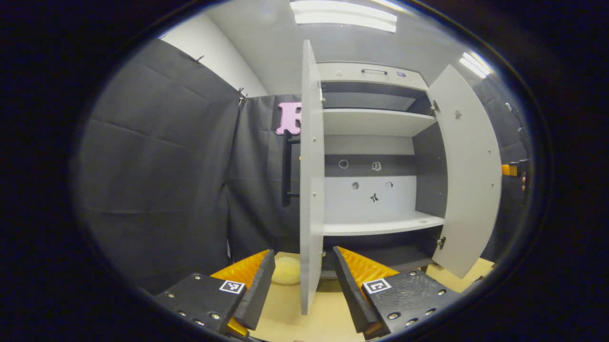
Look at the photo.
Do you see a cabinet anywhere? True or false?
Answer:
True
